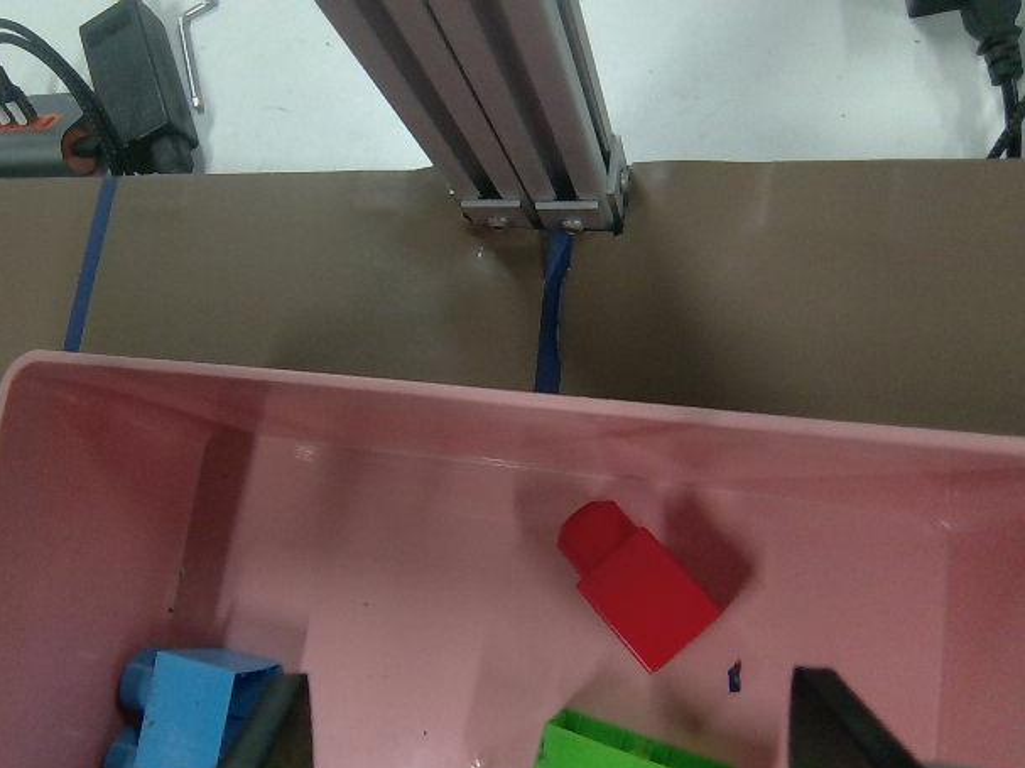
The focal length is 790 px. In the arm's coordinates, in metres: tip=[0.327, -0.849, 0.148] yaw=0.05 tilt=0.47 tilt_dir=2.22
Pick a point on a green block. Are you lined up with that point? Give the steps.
Green block: at (595, 767)
Where the gripper would land: (629, 657)
Offset right in the image ≈ -0.010 m
Offset up in the image ≈ -0.033 m
Image right, in the arm's axes = (cos(yaw), sin(yaw)) = (cos(0.05), sin(0.05)) = (0.999, 0.050)
Image up, in the arm's axes = (-sin(yaw), cos(yaw)) = (-0.050, 0.999)
Move = offset right · image right + offset up · image up = -0.010 · (0.999, 0.050) + (-0.033) · (-0.050, 0.999) = (-0.008, -0.033) m
New position = tip + move = (0.327, -0.849) + (-0.008, -0.033) = (0.319, -0.882) m
Length of the move = √((-0.008)² + (-0.033)²) = 0.034 m
Lined up (within 0.02 m)? 0.034 ≥ 0.02, so no
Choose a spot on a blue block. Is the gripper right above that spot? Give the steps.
Blue block: at (198, 696)
Where the gripper would land: (629, 657)
Offset right in the image ≈ -0.161 m
Offset up in the image ≈ -0.011 m
Image right, in the arm's axes = (cos(yaw), sin(yaw)) = (cos(0.05), sin(0.05)) = (0.999, 0.050)
Image up, in the arm's axes = (-sin(yaw), cos(yaw)) = (-0.050, 0.999)
Move = offset right · image right + offset up · image up = -0.161 · (0.999, 0.050) + (-0.011) · (-0.050, 0.999) = (-0.160, -0.019) m
New position = tip + move = (0.327, -0.849) + (-0.160, -0.019) = (0.167, -0.868) m
Length of the move = √((-0.160)² + (-0.019)²) = 0.161 m
Lined up (within 0.02 m)? 0.161 ≥ 0.02, so no
